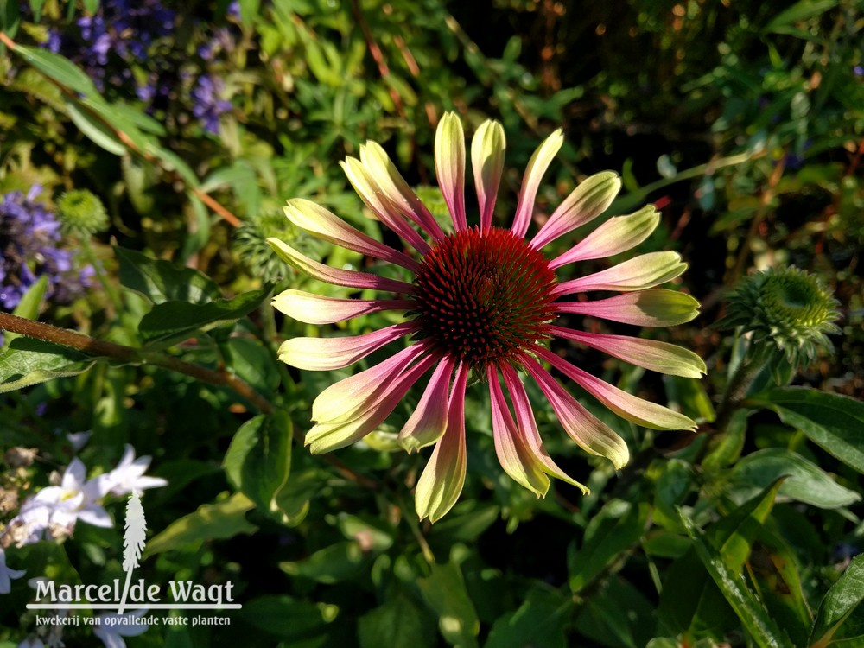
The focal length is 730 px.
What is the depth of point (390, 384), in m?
0.17
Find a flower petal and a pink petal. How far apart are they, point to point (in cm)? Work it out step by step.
Flower petal: pixel (619, 398), depth: about 16.6 cm
Pink petal: pixel (446, 460), depth: about 15.7 cm
Gap in the image plane: about 4.1 cm
Depth gap = 16.6 - 15.7 = 0.9 cm
Straight-line distance = sqrt(gap in the image plane^2 + depth gap^2) = sqrt(4.1^2 + 0.9^2) = 4.2 cm
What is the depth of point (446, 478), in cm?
15.3
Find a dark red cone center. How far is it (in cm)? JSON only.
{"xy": [483, 295], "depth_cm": 17.6}
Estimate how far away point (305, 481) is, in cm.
20.6
